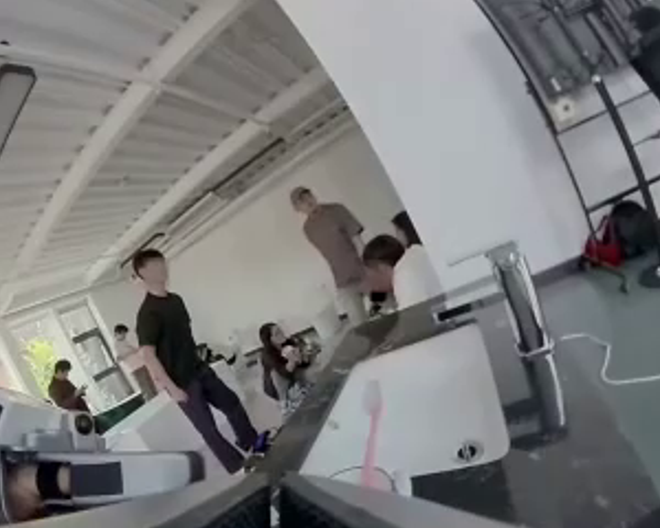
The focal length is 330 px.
Question: Depth estimate for the spot at <201, 34>, please.
1. 187 cm
2. 108 cm
3. 63 cm
4. 322 cm
Answer: 1.

Question: Depth estimate for the spot at <485, 315>, please.
1. 143 cm
2. 99 cm
3. 69 cm
Answer: 3.

Question: Depth estimate for the spot at <29, 207>, please.
1. 457 cm
2. 132 cm
3. 245 cm
Answer: 3.

Question: Depth estimate for the spot at <1, 137>, please.
1. 127 cm
2. 80 cm
3. 200 cm
4. 51 cm
Answer: 1.

Question: Depth estimate for the spot at <56, 289>, please.
1. 219 cm
2. 728 cm
3. 399 cm
Answer: 3.

